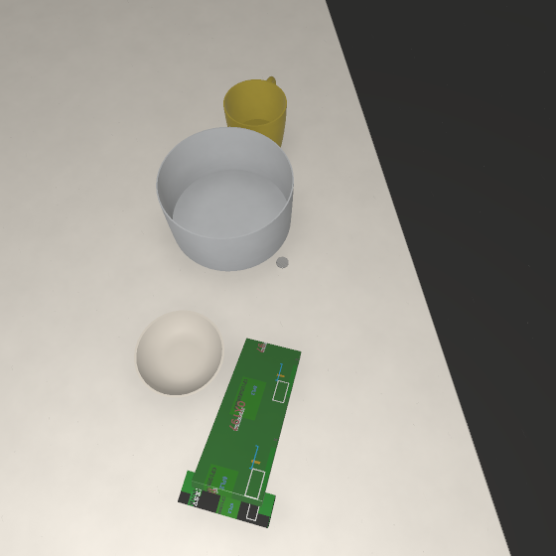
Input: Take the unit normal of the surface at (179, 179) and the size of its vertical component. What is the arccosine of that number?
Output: 89 deg
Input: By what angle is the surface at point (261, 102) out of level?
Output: 85 deg
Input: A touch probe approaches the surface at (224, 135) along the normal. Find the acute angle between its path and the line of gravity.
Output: 90 deg
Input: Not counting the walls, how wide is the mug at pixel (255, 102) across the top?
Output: 9.4 cm
